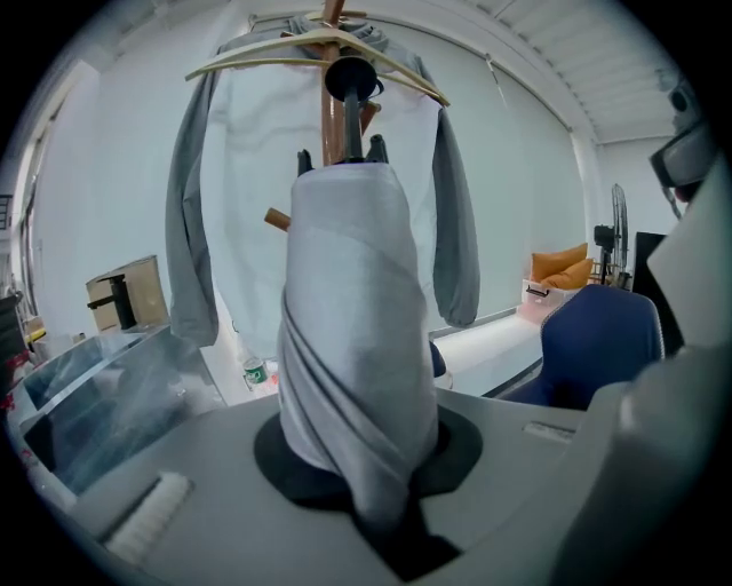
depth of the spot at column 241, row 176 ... 0.201 meters
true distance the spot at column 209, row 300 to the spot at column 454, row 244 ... 0.427 meters
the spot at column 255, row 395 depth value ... 0.585 meters
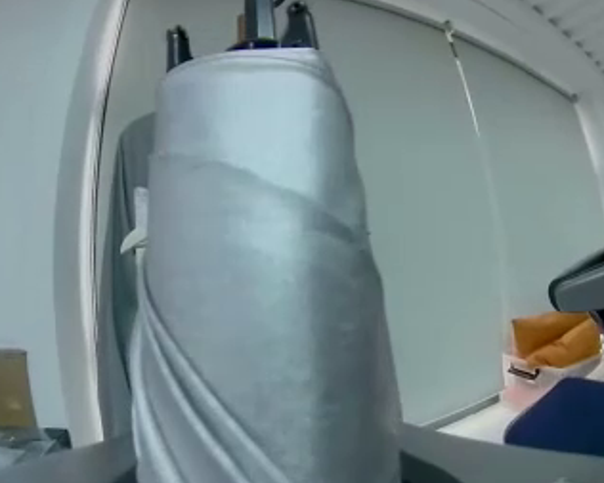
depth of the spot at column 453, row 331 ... 1.146 meters
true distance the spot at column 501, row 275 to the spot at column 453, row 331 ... 0.421 meters
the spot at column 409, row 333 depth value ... 1.071 meters
